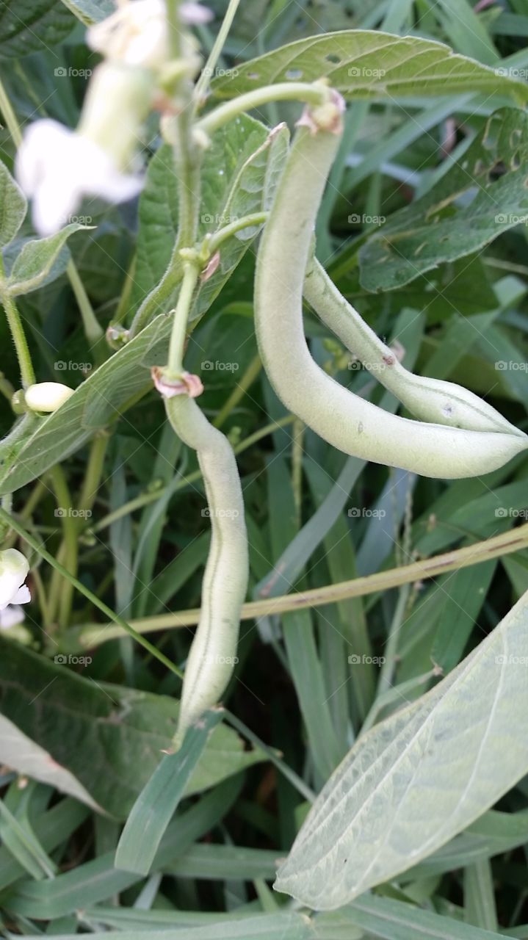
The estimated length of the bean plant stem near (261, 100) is 25 millimeters.
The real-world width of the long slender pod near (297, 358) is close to 10 millimeters.
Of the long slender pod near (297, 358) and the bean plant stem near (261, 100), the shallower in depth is the bean plant stem.
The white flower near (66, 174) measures 18 millimeters across.
